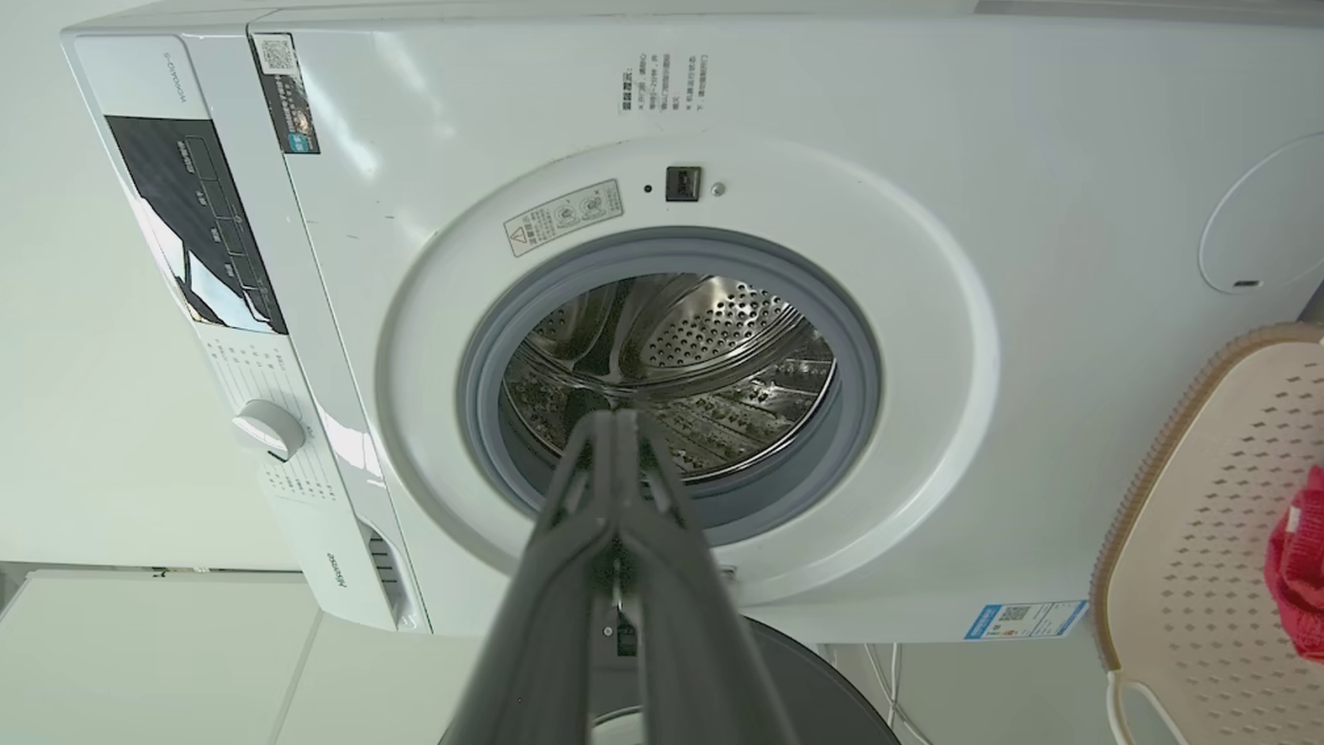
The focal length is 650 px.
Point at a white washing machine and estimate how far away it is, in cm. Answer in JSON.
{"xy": [849, 203], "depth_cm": 41.8}
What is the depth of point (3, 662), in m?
1.536
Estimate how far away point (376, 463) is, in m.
0.560
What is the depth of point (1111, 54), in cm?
34.6
